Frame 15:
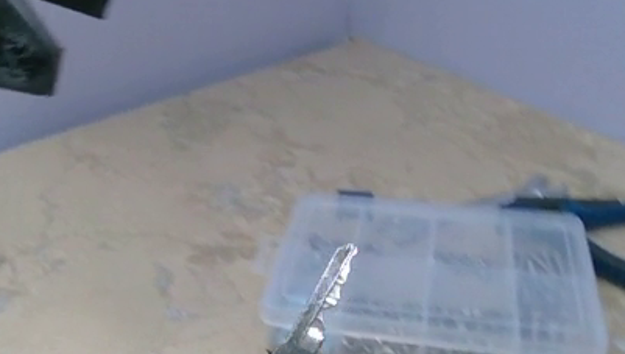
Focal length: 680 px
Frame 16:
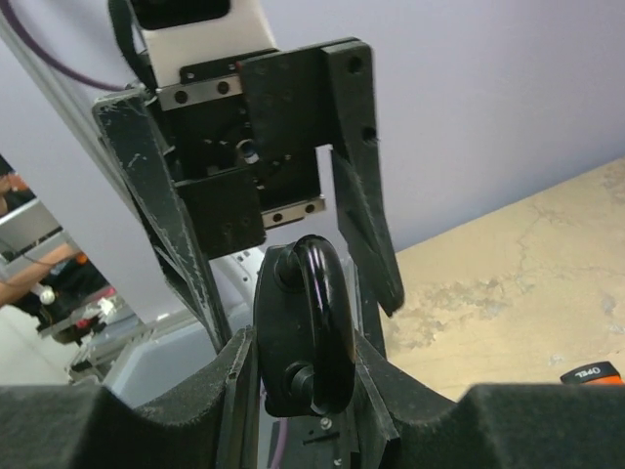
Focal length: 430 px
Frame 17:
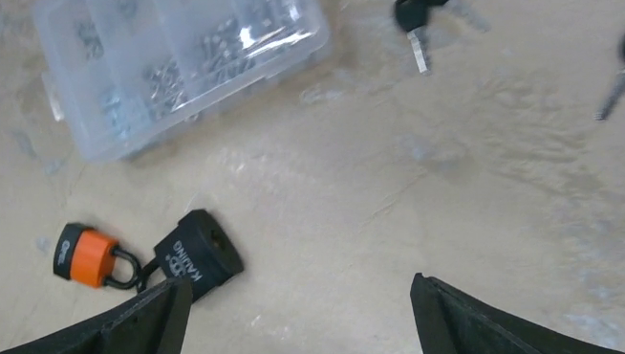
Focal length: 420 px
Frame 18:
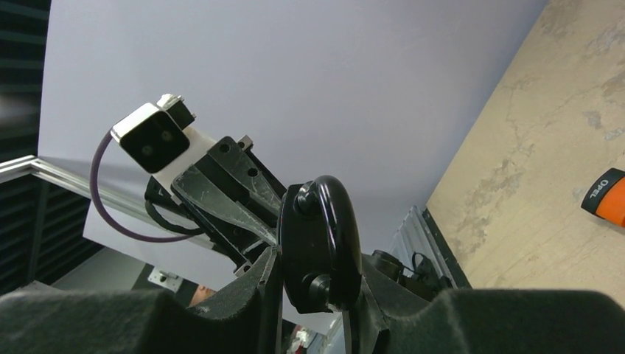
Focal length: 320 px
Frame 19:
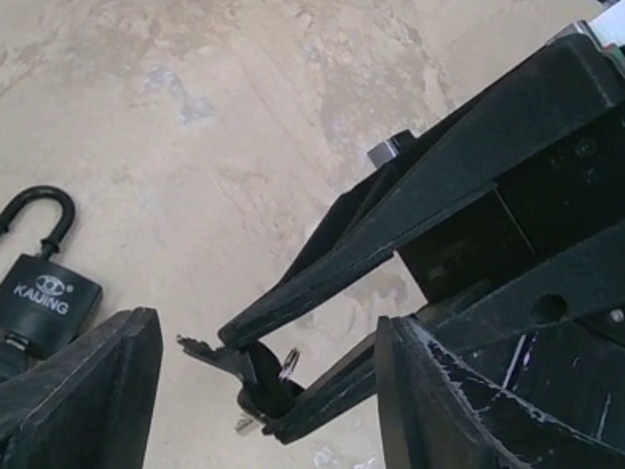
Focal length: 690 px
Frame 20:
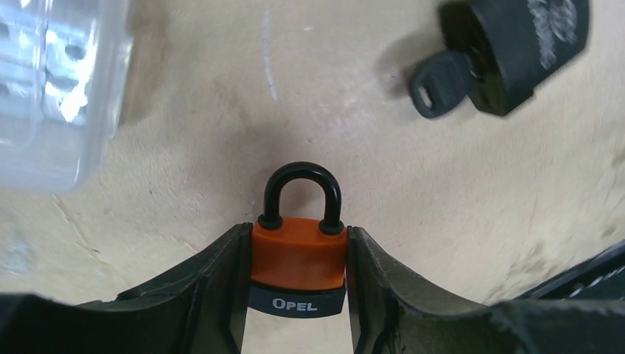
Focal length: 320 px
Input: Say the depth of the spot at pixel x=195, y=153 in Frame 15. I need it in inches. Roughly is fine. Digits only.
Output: 26
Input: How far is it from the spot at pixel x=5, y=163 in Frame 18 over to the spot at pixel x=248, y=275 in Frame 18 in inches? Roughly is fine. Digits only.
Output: 38
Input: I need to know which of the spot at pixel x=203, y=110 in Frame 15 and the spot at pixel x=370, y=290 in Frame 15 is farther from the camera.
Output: spot at pixel x=203, y=110 in Frame 15
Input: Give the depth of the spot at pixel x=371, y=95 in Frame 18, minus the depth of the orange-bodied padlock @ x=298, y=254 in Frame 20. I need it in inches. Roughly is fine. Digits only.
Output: 22
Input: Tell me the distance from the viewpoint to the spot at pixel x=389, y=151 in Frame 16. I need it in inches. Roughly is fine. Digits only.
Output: 28
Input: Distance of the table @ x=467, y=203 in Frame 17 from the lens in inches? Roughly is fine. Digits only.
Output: 11
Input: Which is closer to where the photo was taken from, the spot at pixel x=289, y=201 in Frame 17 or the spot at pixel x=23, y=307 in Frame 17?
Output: spot at pixel x=289, y=201 in Frame 17
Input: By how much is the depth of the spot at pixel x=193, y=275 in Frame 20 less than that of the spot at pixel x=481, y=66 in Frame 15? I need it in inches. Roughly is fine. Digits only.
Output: 27
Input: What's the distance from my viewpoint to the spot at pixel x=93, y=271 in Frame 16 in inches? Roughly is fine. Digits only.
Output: 68
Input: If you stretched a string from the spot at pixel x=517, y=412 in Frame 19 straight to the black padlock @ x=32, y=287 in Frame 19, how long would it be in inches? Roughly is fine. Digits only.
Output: 13
